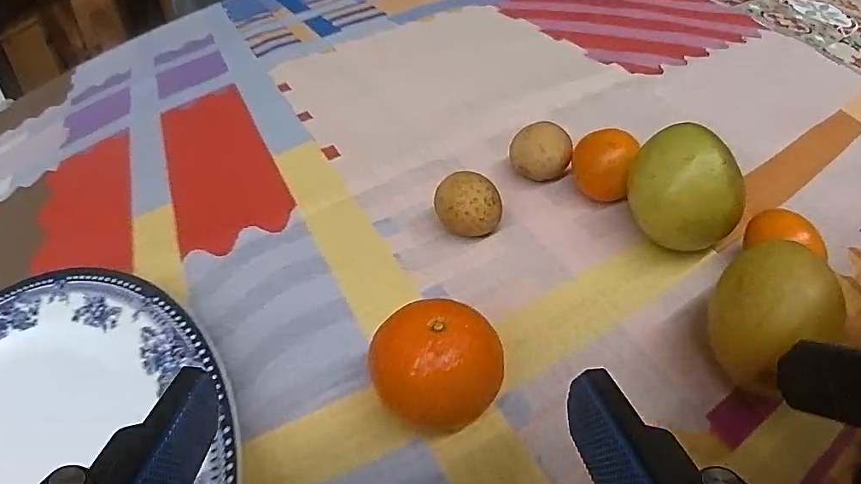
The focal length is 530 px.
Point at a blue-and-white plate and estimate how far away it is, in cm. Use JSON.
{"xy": [31, 381], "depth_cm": 18.4}
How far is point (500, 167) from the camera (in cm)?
24.6
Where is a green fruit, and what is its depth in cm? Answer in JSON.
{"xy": [686, 196], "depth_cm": 16.5}
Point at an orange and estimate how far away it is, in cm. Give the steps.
Pixel: (434, 362)
Endpoints: (368, 364), (503, 364)
Size in the image = 503 - 368 = 135 px
Actual size: about 3.9 cm
Distance from the camera = focal length * actual size / size in the image = 530 * 3.9 / 135 = 15.3 cm
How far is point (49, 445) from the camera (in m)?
0.160
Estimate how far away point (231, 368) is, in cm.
18.5
